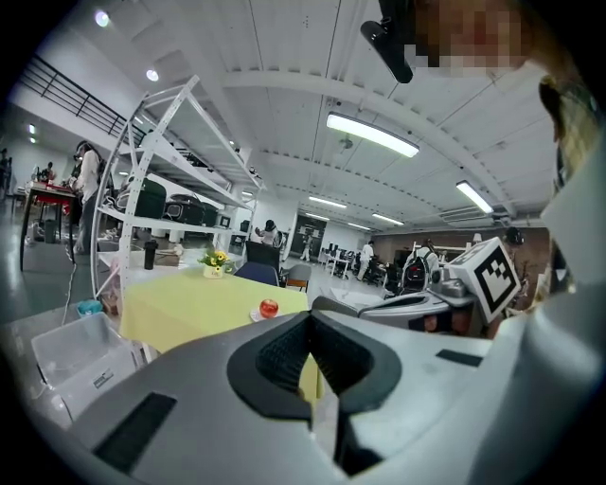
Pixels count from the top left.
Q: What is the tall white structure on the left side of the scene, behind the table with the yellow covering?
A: It is a white shelving rack.
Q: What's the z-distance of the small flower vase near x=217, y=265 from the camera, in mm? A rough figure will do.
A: 787 mm
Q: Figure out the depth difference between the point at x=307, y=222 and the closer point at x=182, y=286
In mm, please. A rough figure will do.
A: 5376 mm
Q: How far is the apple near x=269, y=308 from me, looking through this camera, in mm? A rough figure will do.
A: 543 mm
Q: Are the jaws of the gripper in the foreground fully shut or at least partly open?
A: The jaws of the gripper are at least partly open.
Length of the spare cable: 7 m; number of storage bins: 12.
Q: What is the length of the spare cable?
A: 7 m
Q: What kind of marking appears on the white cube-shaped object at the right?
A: A black-and-white square fiducial marker
